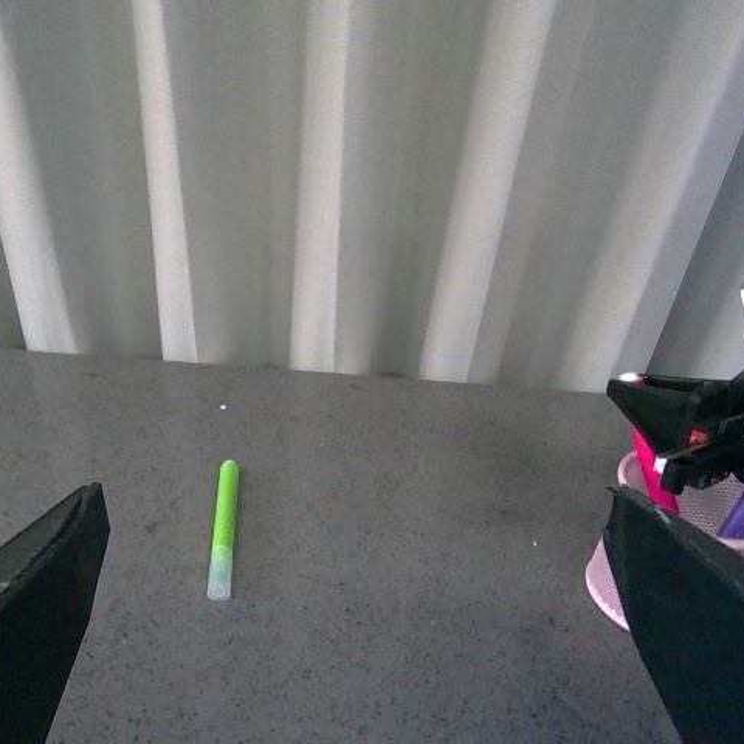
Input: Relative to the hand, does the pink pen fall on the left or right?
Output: right
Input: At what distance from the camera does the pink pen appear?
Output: 38.1 cm
